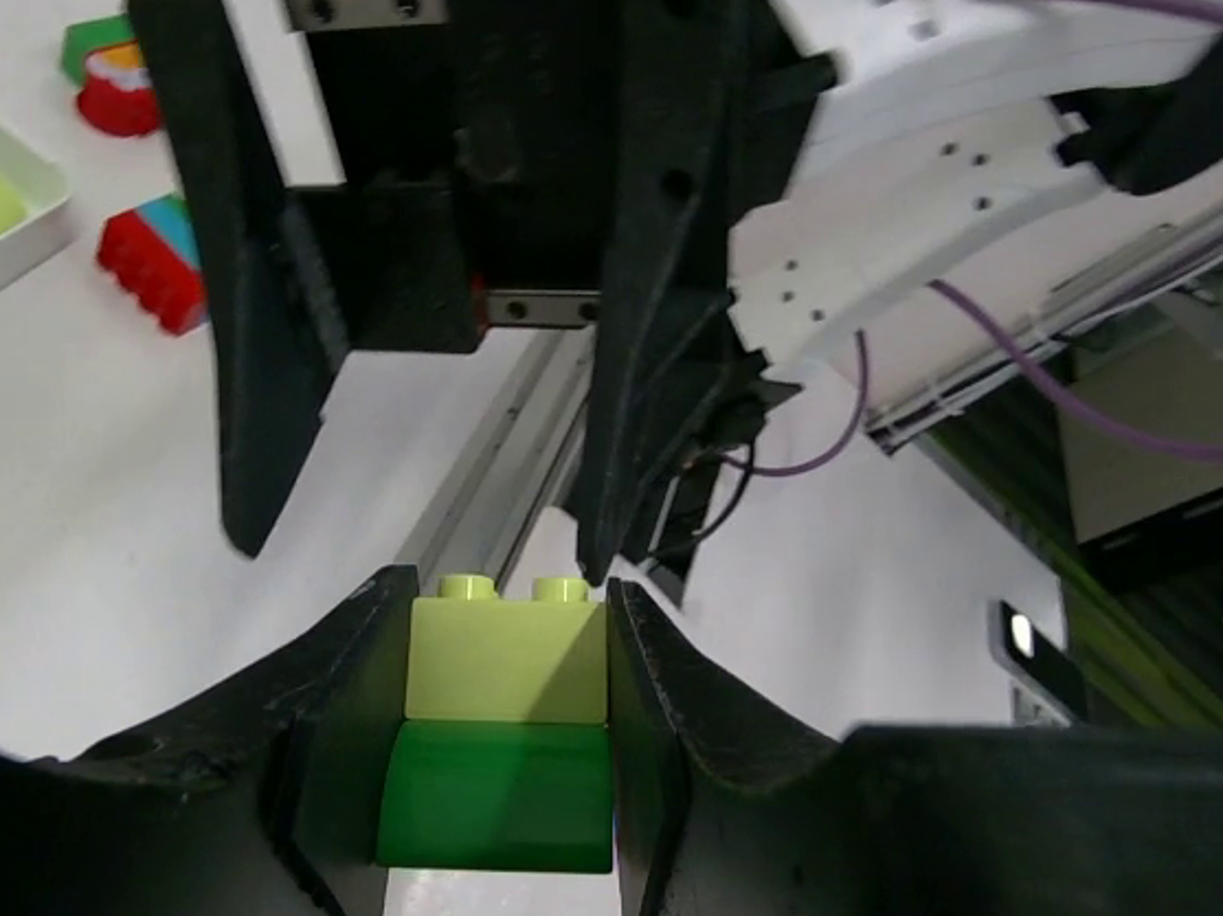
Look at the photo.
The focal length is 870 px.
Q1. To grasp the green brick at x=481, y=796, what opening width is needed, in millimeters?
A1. About 20 millimeters

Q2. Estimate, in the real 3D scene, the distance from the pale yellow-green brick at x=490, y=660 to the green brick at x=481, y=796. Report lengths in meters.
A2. About 0.023 meters

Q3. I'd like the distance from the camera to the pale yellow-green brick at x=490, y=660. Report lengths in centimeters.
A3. About 13.5 centimeters

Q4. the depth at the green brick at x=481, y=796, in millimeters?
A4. About 118 millimeters

